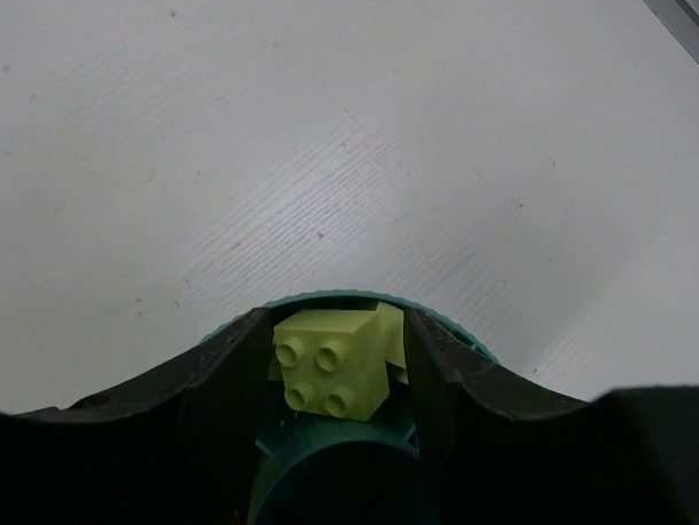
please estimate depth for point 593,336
About 0.265 metres.

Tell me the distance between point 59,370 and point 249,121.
The distance is about 0.162 metres.

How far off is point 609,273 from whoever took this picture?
0.273 metres.

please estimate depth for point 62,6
Around 0.246 metres.

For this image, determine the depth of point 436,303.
Looks like 0.254 metres.

